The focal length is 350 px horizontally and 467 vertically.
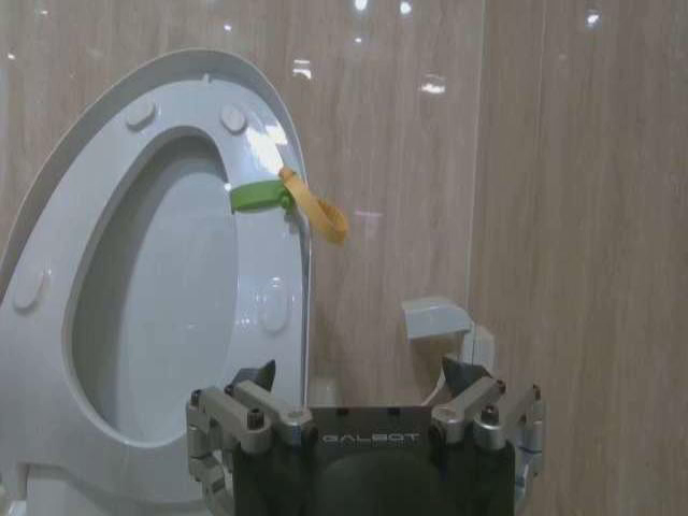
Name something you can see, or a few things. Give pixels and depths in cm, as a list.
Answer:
- lid (151, 300): 45.9 cm

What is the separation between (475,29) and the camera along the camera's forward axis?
0.718m

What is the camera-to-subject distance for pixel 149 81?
507 mm

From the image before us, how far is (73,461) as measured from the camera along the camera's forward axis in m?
0.396

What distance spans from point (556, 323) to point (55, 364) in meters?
0.600

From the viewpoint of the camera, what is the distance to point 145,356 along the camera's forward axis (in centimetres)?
45.0

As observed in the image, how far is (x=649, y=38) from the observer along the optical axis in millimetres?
327

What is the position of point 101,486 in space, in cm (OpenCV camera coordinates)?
(-28.2, 19.1, 39.5)

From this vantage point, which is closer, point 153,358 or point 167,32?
point 153,358

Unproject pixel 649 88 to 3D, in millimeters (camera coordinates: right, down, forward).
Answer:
(283, -123, 320)

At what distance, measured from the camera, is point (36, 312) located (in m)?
0.397

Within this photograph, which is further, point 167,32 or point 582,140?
point 167,32

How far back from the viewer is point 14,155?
2.434 feet

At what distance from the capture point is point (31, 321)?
0.395 meters

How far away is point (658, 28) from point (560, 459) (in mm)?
345

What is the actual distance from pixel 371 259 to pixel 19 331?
0.525 meters

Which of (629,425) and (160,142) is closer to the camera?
(629,425)

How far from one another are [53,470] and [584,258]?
0.653 metres
